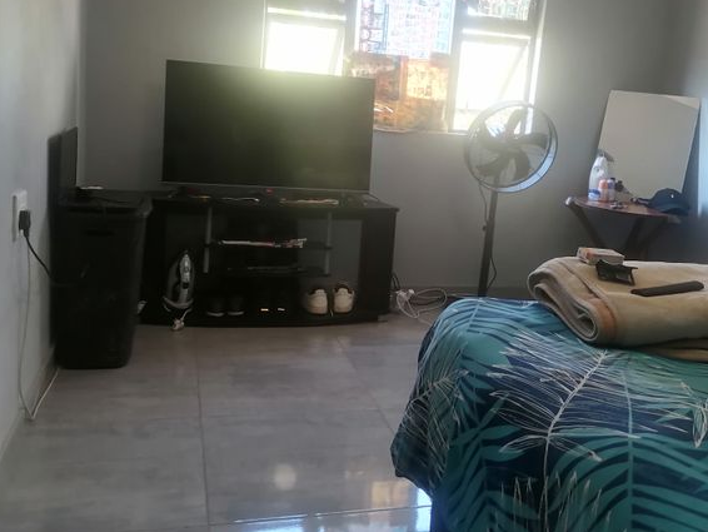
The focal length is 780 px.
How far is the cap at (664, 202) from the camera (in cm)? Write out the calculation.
Edge pixels: (646, 201), (689, 208)
Real span ≈ 21.3 cm
Span in pixels = √((689 − 646)² + (208 − 201)²) = 44 px
Distance from the camera = focal length × real span ÷ span in pixels = 780 × 21.3 ÷ 44 = 377.6 cm
